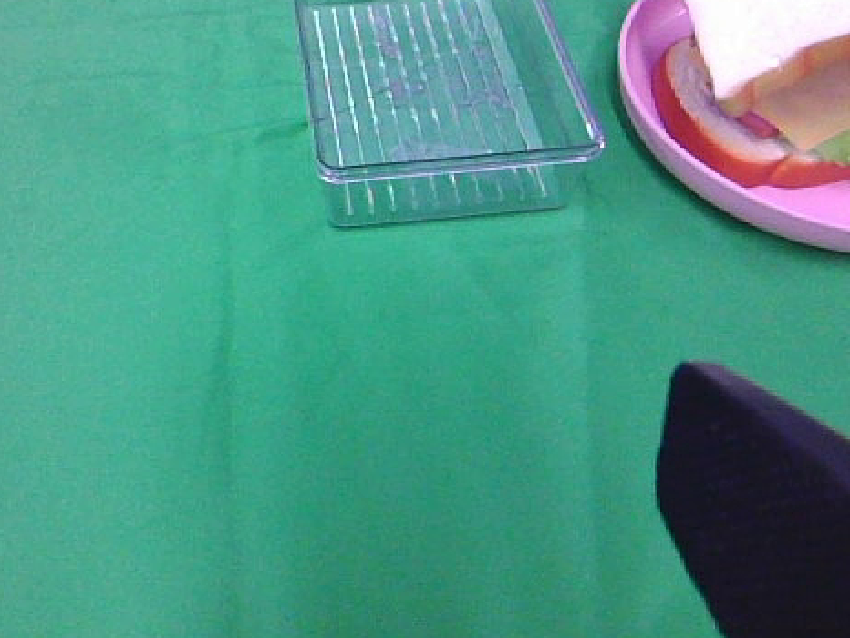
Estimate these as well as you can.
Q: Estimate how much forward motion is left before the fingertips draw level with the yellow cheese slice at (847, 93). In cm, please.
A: approximately 34.1cm
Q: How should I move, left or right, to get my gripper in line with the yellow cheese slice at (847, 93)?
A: right
